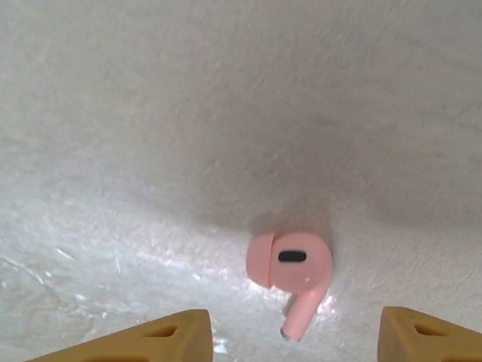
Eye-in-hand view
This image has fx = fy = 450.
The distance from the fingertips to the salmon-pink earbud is 19 mm.
